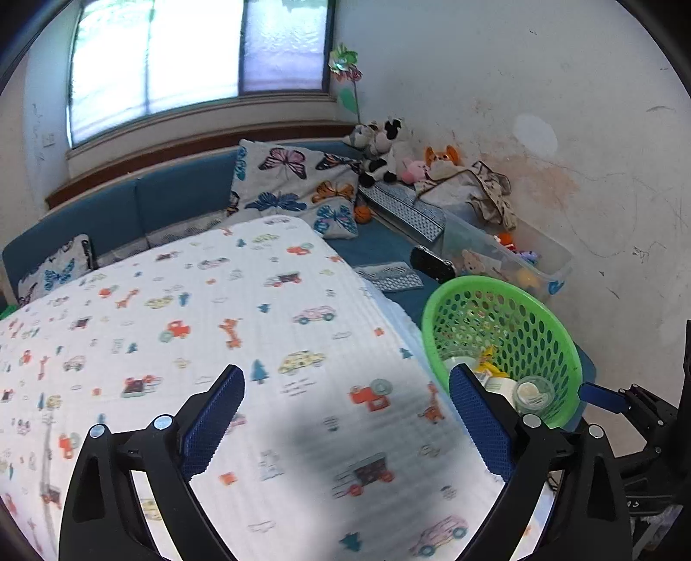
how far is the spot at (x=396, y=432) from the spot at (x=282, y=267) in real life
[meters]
Best guess: 0.292 meters.
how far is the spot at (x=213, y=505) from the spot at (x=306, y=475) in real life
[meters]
Best guess: 0.089 meters.
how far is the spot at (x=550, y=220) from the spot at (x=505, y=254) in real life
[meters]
Best guess: 0.315 meters.
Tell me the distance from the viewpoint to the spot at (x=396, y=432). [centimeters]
That's 21.9 centimeters.
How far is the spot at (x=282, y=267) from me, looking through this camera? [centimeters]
The depth is 40.8 centimeters.
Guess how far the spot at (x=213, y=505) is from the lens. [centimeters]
Roughly 14.9 centimeters.
